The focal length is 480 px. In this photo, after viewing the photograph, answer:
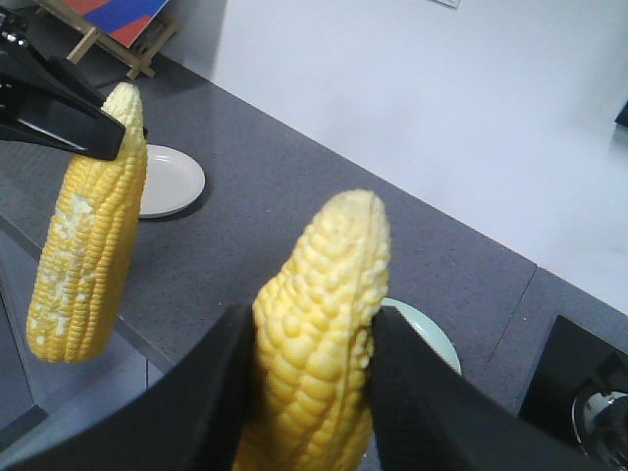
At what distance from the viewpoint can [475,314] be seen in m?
0.781

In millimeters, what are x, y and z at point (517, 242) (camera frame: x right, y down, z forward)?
(384, 39, 917)

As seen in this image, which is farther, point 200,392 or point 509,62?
point 509,62

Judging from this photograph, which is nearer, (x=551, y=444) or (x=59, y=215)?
(x=551, y=444)

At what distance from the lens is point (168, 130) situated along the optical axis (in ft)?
3.230

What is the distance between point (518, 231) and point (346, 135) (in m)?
0.390

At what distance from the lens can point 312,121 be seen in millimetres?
1066

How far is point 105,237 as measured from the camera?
0.294 m

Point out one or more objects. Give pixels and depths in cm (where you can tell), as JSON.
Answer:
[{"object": "plain yellow cob", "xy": [320, 334], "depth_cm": 10.3}, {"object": "wooden easel", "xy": [120, 51]}]

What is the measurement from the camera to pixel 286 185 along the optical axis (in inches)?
36.72

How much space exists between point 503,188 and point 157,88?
77.0cm

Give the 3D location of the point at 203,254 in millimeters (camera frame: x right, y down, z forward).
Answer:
(-171, 51, 758)

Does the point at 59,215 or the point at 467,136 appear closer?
the point at 59,215

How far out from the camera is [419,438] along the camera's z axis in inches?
2.58

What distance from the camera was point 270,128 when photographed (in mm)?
1081

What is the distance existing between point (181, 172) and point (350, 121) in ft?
1.195

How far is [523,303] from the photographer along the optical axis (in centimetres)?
82.2

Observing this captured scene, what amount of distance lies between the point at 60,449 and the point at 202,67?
121.0 centimetres
